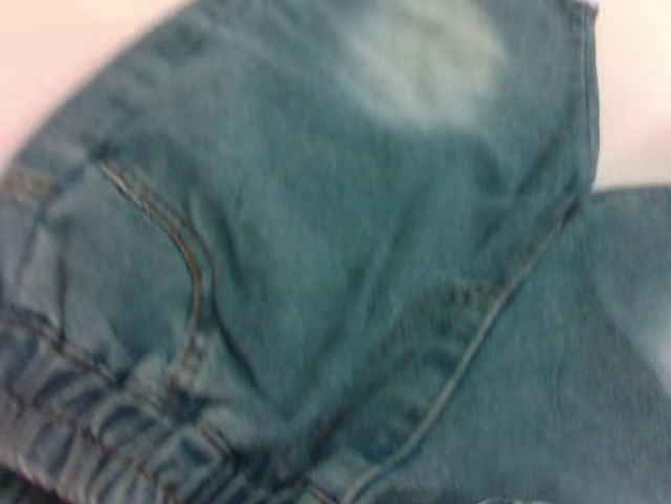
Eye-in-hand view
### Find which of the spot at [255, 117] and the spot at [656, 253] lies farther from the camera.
the spot at [656, 253]

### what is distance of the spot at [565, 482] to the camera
28.4 centimetres

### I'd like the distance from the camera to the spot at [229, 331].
25.6 centimetres

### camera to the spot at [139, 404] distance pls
22.3 centimetres

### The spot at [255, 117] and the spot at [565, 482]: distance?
22.1 centimetres

